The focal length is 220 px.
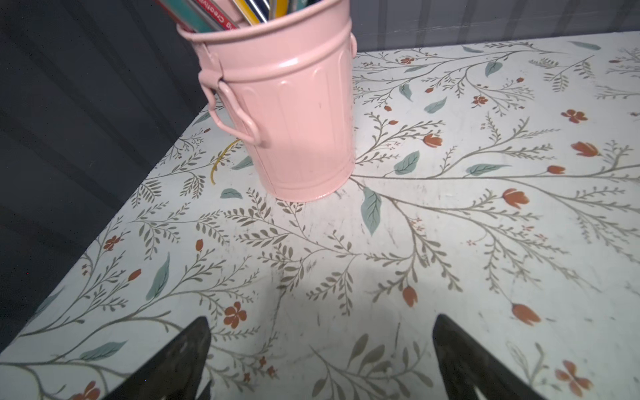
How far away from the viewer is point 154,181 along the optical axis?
230 millimetres

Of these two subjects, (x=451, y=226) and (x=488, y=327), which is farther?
(x=451, y=226)

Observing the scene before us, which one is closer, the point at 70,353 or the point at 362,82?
the point at 70,353

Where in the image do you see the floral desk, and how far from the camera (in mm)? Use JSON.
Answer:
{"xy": [450, 225], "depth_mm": 152}

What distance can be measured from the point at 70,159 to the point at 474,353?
340 millimetres

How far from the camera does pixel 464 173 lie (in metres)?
0.17

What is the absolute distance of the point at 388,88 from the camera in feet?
0.85

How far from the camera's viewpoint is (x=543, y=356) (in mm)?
107

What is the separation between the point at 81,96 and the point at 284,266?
26.7cm

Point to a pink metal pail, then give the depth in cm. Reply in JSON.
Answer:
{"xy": [297, 114], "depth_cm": 12.7}

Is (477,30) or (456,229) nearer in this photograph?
(456,229)

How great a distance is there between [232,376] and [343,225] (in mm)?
107

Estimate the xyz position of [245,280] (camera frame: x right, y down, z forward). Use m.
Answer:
(-0.051, 0.052, 0.154)

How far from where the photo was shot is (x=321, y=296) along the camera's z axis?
0.14m

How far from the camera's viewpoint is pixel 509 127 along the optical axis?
0.20 meters

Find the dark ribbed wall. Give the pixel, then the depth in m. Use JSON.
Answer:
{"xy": [69, 103], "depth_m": 0.218}

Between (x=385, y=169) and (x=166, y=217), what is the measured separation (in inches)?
7.70

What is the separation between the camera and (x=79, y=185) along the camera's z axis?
0.749ft

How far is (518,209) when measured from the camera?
0.496ft

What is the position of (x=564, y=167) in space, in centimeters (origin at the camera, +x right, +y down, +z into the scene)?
(17.8, -2.2, 16.4)
